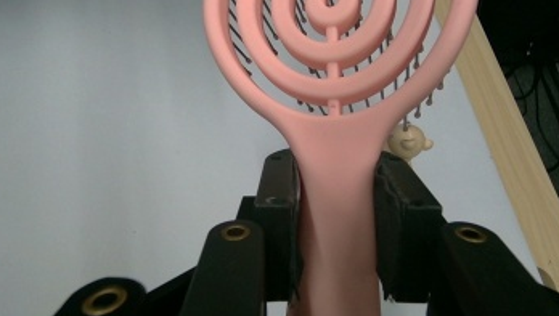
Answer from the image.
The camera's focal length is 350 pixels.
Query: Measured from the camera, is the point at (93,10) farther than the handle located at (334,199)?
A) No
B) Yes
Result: B
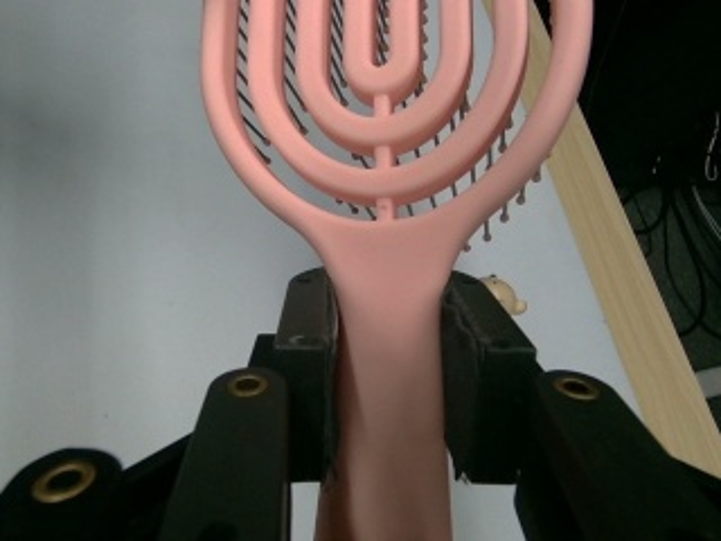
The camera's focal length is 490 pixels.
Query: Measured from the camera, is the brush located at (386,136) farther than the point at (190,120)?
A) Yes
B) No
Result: B
